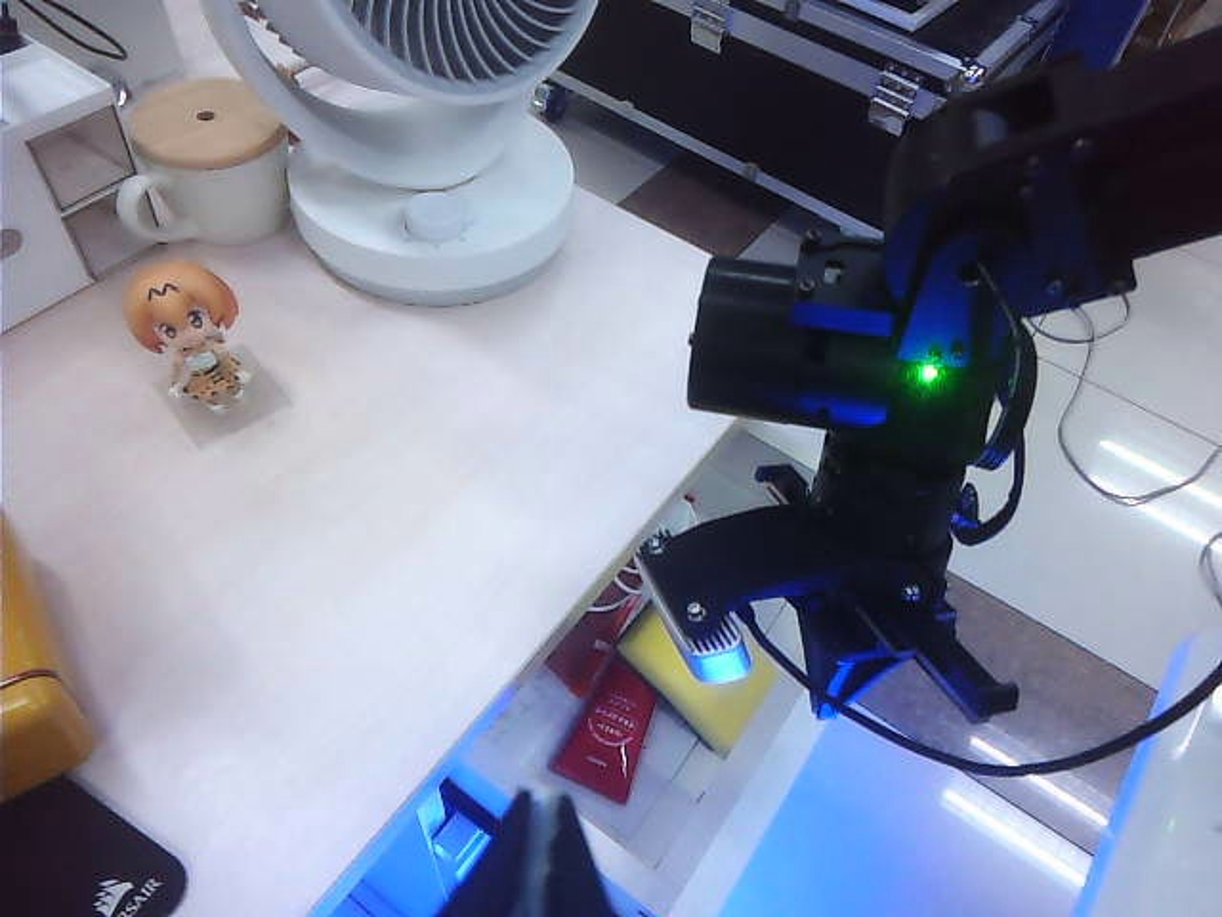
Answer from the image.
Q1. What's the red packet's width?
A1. 4.5 cm

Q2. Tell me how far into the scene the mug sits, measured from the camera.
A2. 57.3 cm

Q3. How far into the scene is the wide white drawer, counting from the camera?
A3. 44.7 cm

